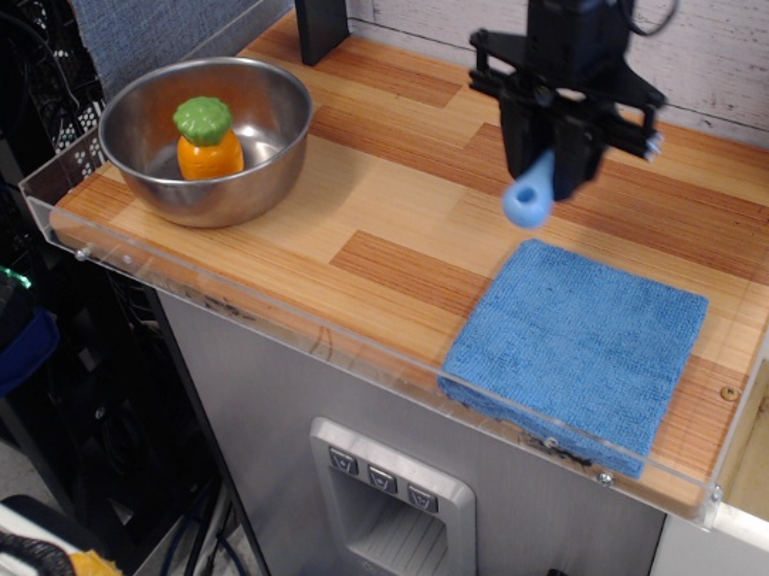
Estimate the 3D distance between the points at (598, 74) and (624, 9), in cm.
3.1
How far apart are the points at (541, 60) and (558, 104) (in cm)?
2.6
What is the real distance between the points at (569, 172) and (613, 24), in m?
0.068
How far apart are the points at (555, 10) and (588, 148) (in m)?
0.063
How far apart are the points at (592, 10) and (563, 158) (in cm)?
6.9
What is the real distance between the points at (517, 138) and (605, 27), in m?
0.066
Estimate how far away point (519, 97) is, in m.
0.401
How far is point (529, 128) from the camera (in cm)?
41.3
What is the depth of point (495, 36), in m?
0.411
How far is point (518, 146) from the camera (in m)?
0.413
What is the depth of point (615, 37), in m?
0.387
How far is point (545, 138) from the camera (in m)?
0.429
